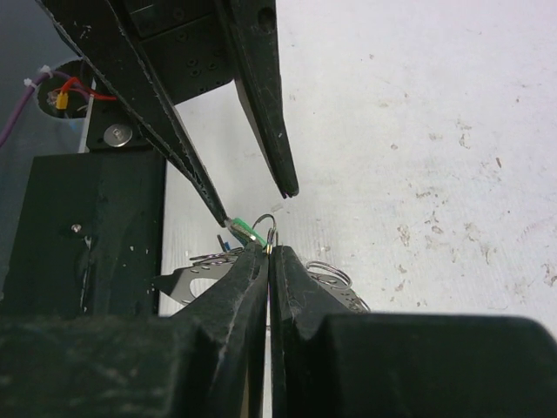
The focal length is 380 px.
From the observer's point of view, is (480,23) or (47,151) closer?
(47,151)

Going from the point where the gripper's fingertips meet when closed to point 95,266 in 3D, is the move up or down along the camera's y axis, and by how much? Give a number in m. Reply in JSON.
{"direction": "down", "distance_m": 0.033}

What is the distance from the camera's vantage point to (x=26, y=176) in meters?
0.380

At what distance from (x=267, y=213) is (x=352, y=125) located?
0.142m

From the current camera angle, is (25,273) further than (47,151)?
No

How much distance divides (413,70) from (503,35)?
0.146 meters

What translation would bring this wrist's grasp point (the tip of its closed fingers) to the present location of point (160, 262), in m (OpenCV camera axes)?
(-0.104, 0.031, 0.195)

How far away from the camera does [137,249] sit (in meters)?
0.347

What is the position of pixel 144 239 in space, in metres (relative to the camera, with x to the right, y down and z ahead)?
(-0.126, 0.028, 0.352)

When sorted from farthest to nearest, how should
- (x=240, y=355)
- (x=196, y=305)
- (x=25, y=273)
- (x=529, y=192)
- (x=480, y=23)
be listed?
(x=480, y=23) > (x=529, y=192) > (x=25, y=273) > (x=196, y=305) > (x=240, y=355)

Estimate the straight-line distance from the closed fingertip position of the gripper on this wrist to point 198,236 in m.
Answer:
0.217

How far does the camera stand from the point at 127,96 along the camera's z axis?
150 mm

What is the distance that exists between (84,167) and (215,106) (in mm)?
152

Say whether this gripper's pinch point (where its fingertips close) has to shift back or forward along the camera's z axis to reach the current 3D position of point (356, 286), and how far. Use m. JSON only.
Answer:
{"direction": "forward", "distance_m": 0.185}

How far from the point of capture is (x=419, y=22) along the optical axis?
497 mm

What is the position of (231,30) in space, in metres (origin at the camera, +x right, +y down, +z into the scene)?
(-0.019, -0.072, 0.151)

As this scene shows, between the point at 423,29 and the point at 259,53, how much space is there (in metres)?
0.424

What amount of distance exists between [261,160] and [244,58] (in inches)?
9.36

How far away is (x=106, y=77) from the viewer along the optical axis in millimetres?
144

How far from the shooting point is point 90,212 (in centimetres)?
36.1

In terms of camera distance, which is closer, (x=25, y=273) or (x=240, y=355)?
(x=240, y=355)

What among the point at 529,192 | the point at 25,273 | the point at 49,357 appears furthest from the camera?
the point at 529,192

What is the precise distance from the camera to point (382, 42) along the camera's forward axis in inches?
18.84

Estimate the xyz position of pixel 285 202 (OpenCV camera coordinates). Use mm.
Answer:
(6, -6, 371)

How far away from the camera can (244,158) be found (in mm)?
393

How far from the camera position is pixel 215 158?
1.293ft

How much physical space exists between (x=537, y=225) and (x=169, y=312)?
353 millimetres
